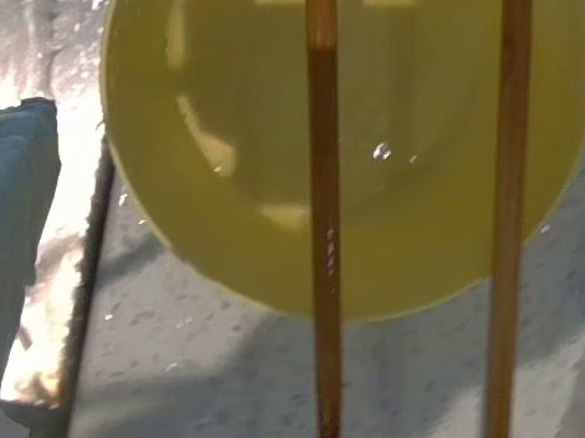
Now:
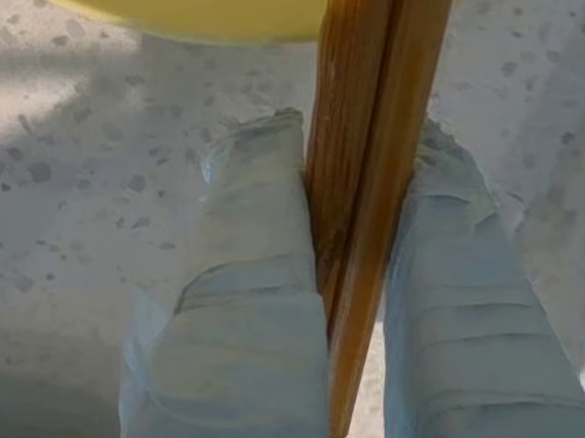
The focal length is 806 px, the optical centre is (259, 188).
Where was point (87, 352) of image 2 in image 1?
out of view
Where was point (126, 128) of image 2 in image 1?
[278, 381]
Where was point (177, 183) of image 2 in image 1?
[312, 417]
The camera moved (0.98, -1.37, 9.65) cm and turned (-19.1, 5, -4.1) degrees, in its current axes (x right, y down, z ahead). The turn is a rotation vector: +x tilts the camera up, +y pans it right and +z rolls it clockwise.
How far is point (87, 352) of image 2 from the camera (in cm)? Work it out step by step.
In image 1: out of view, so can't triangulate
Estimated depth ≈ 20.1 cm
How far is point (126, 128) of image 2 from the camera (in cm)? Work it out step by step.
In image 1: (278, 381)
Lens distortion: small
Corrected for the turn = (278, 381) rotated by (19.1, -5, 4.1) degrees = (203, 107)
Shift in x = 203 - 126 = 77 px
Pixels from centre = 203 - 259 = -56 px
Depth = (focal length · move right - pixels from centre · move ahead) / shift = (806 · 0.98 - (-56) · 9.65) / 77 = (789.88 - (-540.4)) / 77 = 1330.28 / 77 = 17.3 cm
